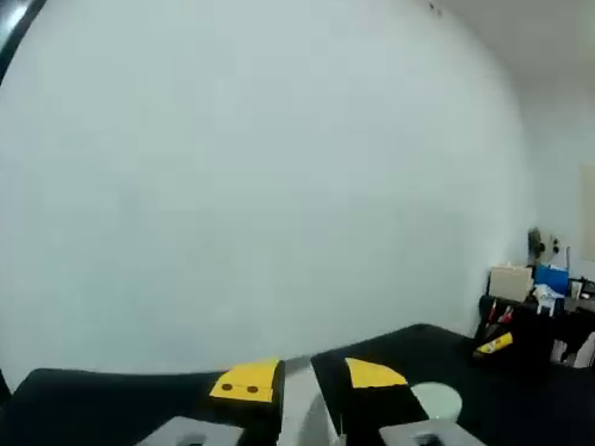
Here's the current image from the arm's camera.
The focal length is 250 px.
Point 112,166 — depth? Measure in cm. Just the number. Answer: 40.1
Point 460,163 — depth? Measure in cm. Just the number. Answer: 87.3
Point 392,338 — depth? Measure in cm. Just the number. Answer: 64.3
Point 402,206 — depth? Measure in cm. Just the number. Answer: 71.5
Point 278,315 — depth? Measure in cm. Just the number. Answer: 55.0
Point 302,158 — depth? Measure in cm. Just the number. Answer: 57.8
